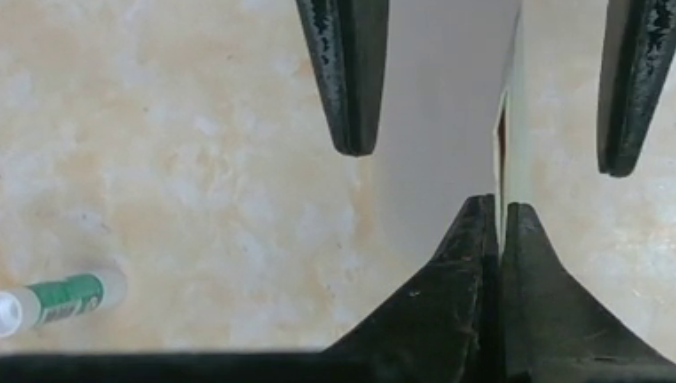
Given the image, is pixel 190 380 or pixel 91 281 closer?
pixel 190 380

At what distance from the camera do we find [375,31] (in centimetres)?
12.3

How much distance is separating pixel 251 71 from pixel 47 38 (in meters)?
0.119

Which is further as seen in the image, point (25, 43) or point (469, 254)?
point (25, 43)

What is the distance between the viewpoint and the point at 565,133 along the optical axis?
0.373 meters

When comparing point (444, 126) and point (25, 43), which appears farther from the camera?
point (25, 43)

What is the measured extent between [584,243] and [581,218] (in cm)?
1.2

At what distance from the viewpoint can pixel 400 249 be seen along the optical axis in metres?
0.398

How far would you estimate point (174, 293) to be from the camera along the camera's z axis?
0.434m

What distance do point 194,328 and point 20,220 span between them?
115 millimetres

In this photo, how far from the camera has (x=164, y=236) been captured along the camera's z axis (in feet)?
1.429

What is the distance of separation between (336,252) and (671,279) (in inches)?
6.70

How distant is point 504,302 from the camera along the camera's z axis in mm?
94

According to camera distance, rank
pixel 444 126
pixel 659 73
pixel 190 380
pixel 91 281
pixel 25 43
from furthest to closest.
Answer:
pixel 25 43, pixel 91 281, pixel 444 126, pixel 659 73, pixel 190 380

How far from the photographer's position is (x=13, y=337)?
45.9 centimetres

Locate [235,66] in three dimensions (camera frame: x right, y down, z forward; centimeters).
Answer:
(-5.2, -6.7, 42.2)

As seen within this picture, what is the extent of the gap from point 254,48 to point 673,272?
24.5 centimetres

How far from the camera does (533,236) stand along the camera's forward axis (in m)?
0.118

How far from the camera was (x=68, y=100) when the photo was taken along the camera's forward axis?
1.478 ft

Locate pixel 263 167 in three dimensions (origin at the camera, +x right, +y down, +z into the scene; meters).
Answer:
(-0.037, -0.013, 0.419)

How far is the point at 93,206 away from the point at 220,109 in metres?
0.088

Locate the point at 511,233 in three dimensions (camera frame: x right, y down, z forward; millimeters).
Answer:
(28, 7, 121)

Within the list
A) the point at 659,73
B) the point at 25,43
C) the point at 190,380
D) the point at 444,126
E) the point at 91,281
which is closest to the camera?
the point at 190,380
